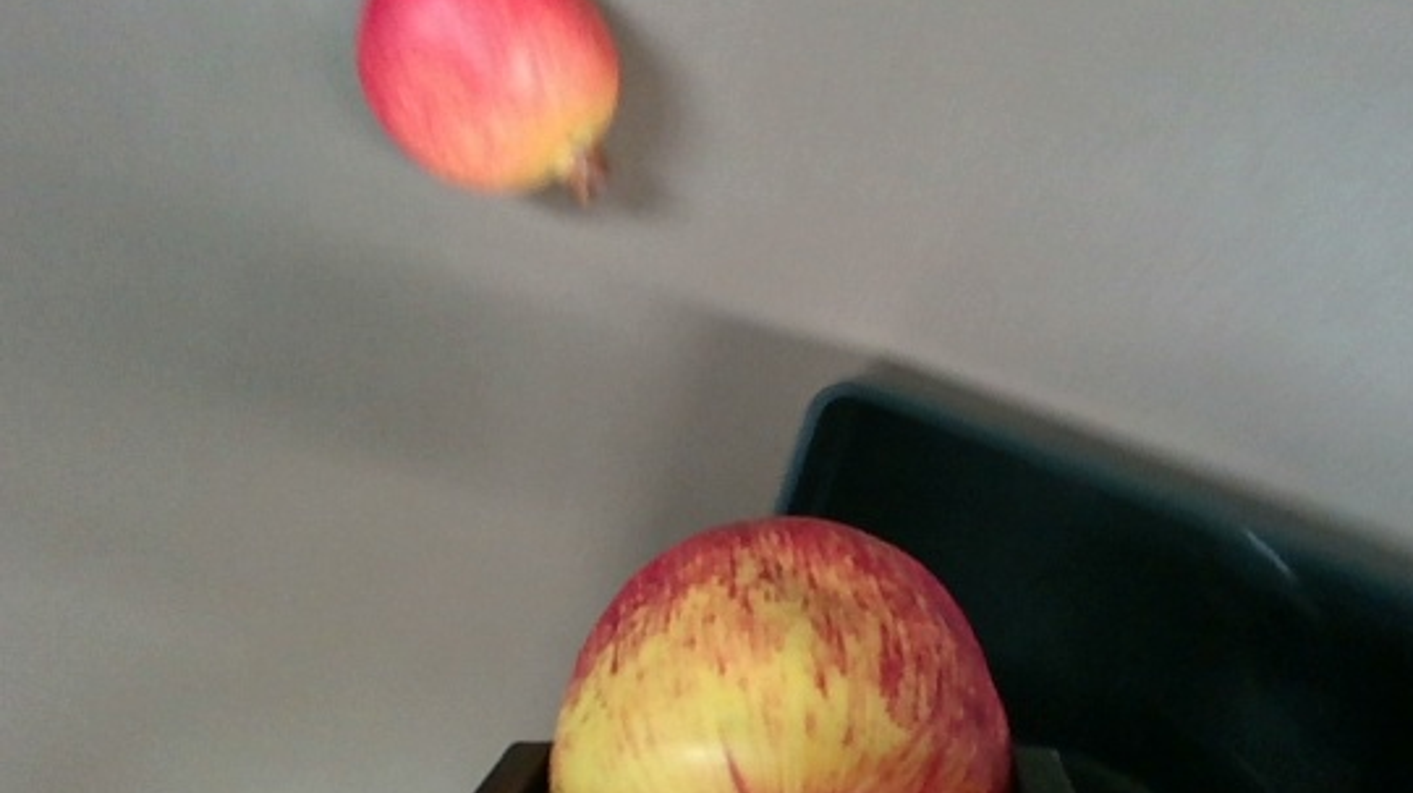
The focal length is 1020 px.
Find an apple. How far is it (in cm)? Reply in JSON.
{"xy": [781, 768], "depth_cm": 13.0}
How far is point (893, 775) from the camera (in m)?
0.133
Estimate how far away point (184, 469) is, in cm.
39.7
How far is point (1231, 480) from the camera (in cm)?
39.9
